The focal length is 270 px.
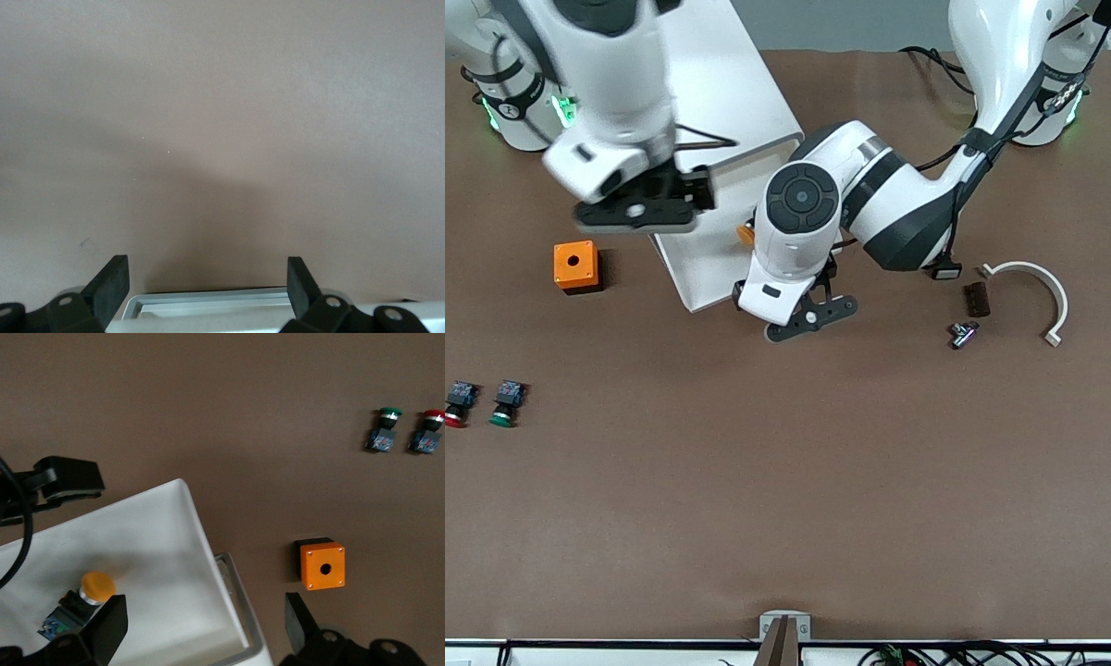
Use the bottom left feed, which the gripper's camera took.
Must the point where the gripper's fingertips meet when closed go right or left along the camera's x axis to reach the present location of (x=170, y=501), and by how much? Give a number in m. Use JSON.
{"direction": "left", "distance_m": 0.048}

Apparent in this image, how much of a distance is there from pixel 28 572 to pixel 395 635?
71.1 centimetres

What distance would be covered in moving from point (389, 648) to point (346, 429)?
0.495 m

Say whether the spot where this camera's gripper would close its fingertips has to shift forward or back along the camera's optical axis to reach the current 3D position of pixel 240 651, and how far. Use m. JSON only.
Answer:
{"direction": "forward", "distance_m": 0.105}

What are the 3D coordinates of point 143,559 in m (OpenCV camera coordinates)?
(-0.090, 0.067, 0.305)

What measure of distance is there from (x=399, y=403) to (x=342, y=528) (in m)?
0.266

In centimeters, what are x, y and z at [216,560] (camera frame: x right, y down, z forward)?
(-1.4, 11.6, 52.3)

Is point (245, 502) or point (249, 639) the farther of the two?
point (245, 502)

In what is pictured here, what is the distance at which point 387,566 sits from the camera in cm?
57.1

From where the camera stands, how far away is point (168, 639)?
1.052ft

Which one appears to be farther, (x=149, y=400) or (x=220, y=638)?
(x=149, y=400)

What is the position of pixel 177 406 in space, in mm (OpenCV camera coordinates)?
(-84, -170, 486)

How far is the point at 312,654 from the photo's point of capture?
9.3 centimetres

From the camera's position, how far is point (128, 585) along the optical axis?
0.308 meters

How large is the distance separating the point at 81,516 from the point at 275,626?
462 mm

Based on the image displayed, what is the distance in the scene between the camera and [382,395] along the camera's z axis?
1.669 ft

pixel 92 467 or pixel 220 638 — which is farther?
pixel 220 638

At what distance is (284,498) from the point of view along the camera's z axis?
1.736 feet

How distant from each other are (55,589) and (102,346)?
0.401 meters

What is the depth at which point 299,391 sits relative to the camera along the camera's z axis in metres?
0.497

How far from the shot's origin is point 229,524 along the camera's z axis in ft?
1.737

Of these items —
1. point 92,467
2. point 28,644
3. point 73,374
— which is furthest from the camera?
point 73,374

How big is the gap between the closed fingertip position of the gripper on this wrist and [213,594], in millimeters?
160

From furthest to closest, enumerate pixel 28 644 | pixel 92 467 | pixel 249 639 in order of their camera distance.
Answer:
pixel 28 644, pixel 249 639, pixel 92 467

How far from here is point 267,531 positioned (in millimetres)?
537

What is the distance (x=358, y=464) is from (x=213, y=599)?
0.395 m

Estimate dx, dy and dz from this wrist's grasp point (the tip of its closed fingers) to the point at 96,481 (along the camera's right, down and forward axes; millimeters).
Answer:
(-103, -77, 75)
